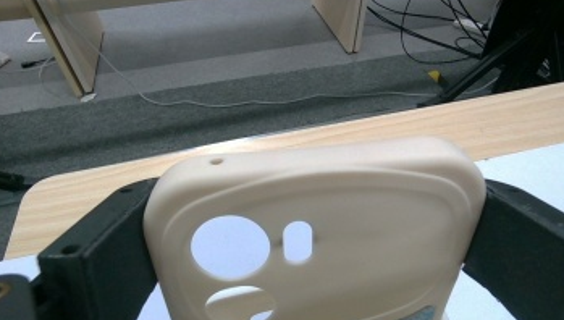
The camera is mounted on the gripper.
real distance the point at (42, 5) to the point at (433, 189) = 153.2 centimetres
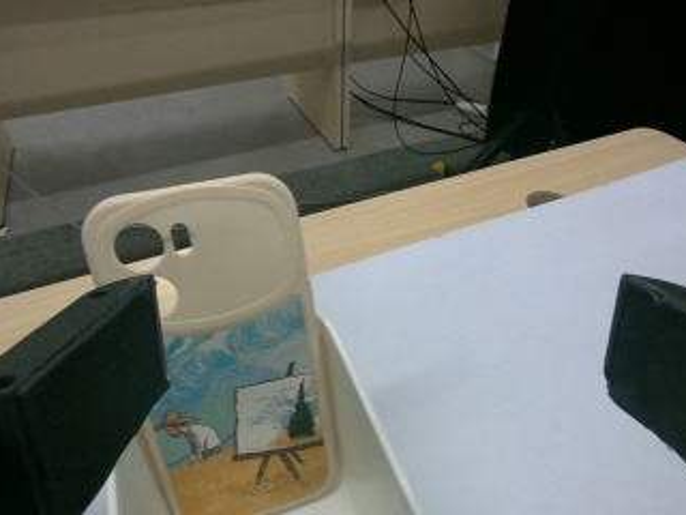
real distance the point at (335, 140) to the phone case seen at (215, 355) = 168.7 centimetres
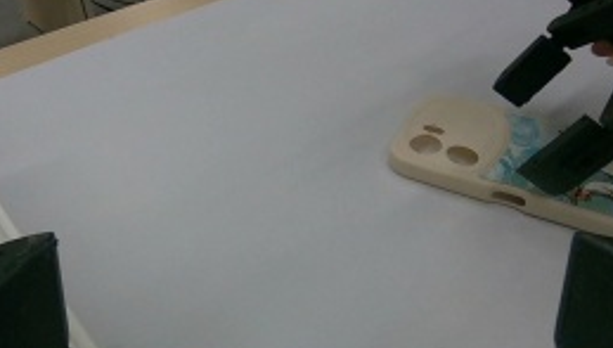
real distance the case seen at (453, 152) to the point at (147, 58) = 24.5 centimetres
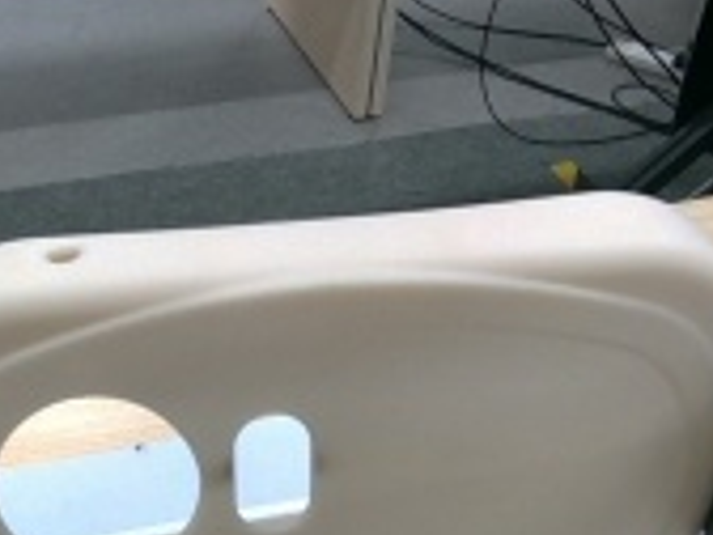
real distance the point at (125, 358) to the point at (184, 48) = 202.7 centimetres
